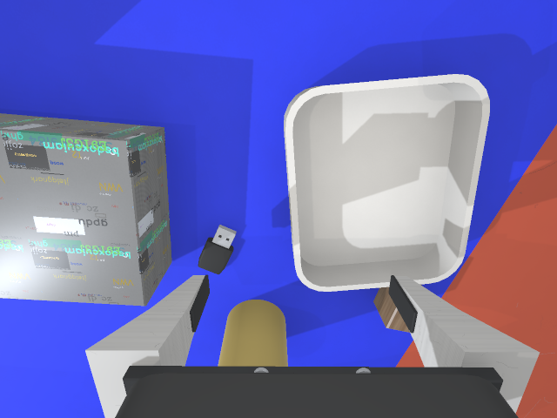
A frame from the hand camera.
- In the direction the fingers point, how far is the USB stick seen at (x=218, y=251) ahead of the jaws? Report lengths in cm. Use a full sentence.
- Counting only the direction the gripper points, the USB stick seen at (x=218, y=251) is ahead of the jaw tips by 2.9 cm.
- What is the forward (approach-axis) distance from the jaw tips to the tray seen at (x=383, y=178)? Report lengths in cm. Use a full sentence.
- The forward distance from the fingertips along the gripper's pointing direction to the tray seen at (x=383, y=178) is 3.6 cm.
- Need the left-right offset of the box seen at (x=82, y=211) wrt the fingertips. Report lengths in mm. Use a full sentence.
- For the fingers to line up with the box seen at (x=82, y=211), the hand should shift 105 mm to the left.
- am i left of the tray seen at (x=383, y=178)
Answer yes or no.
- Yes
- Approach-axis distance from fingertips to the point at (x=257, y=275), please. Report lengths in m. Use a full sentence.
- The fingertips would draw even with the point at (x=257, y=275) after a forward move of 0.038 m.
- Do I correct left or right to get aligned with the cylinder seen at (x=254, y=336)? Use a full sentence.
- With the gripper as reference, the cylinder seen at (x=254, y=336) sits to the left.
